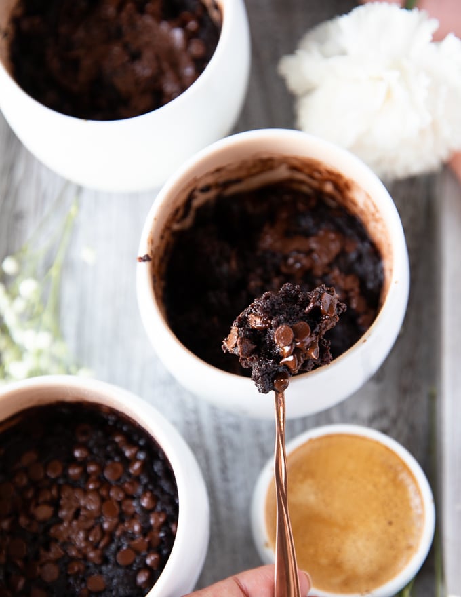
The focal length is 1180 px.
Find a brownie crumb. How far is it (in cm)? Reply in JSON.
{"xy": [285, 334], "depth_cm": 33.4}
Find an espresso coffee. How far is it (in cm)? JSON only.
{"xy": [350, 512], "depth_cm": 40.5}
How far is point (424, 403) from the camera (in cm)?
43.7
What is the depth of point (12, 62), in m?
0.409
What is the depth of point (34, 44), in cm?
41.5
